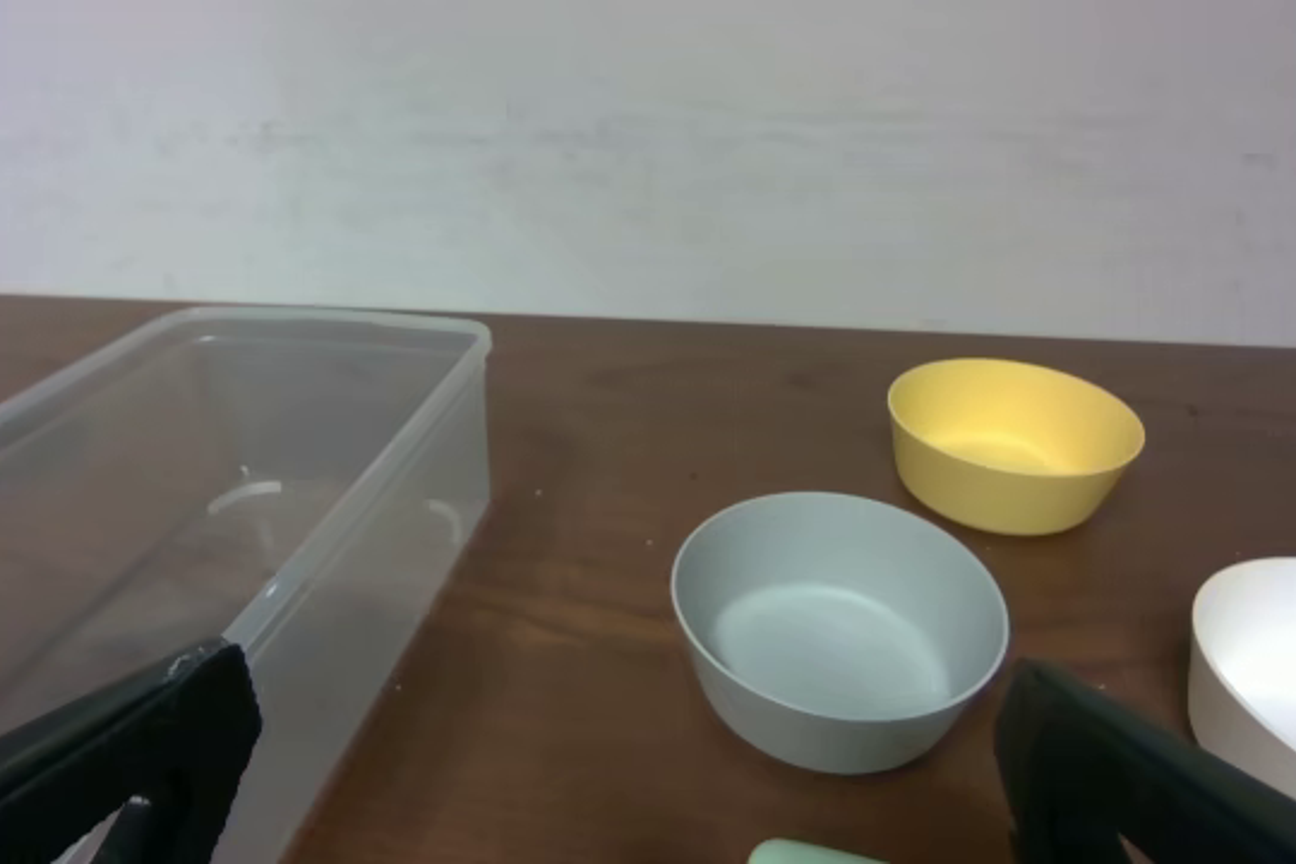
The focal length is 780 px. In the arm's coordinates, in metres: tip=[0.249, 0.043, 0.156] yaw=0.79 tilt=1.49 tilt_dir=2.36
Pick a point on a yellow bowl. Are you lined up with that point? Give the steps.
Yellow bowl: pixel (1018, 440)
Going straight down, the gripper lands: below the image
Error right in the image: about 0.217 m
Error up in the image: about 0.318 m
Image right, in the arm's axes = (cos(yaw), sin(yaw)) = (cos(0.79), sin(0.79)) = (0.704, 0.710)
Image up, in the arm's axes = (-sin(yaw), cos(yaw)) = (-0.710, 0.704)
Move = error right * image right + error up * image up = 0.217 * (0.704, 0.710) + 0.318 * (-0.710, 0.704) = (-0.073, 0.378) m
New position = tip + move = (0.249, 0.043) + (-0.073, 0.378) = (0.176, 0.421) m
Distance to move = sqrt((-0.073)^2 + 0.378^2) = 0.385 m
Lined up (within 0.02 m)? 0.385 >= 0.02, so no
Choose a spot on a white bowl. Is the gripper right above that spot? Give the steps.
White bowl: pixel (838, 601)
Going straight down, the gripper lands: below the image
Error right in the image: about 0.085 m
Error up in the image: about 0.198 m
Image right, in the arm's axes = (cos(yaw), sin(yaw)) = (cos(0.79), sin(0.79)) = (0.704, 0.710)
Image up, in the arm's axes = (-sin(yaw), cos(yaw)) = (-0.710, 0.704)
Move = error right * image right + error up * image up = 0.085 * (0.704, 0.710) + 0.198 * (-0.710, 0.704) = (-0.081, 0.200) m
New position = tip + move = (0.249, 0.043) + (-0.081, 0.200) = (0.168, 0.243) m
Distance to move = sqrt((-0.081)^2 + 0.200^2) = 0.216 m
Lined up (within 0.02 m)? 0.216 >= 0.02, so no
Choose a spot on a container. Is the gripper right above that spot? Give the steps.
Container: pixel (229, 490)
Going straight down, the gripper lands: below the image
Error right in the image: about -0.228 m
Error up in the image: about 0.293 m
Image right, in the arm's axes = (cos(yaw), sin(yaw)) = (cos(0.79), sin(0.79)) = (0.704, 0.710)
Image up, in the arm's axes = (-sin(yaw), cos(yaw)) = (-0.710, 0.704)
Move = error right * image right + error up * image up = -0.228 * (0.704, 0.710) + 0.293 * (-0.710, 0.704) = (-0.369, 0.044) m
New position = tip + move = (0.249, 0.043) + (-0.369, 0.044) = (-0.120, 0.087) m
Distance to move = sqrt((-0.369)^2 + 0.044^2) = 0.372 m
Lined up (within 0.02 m)? 0.372 >= 0.02, so no
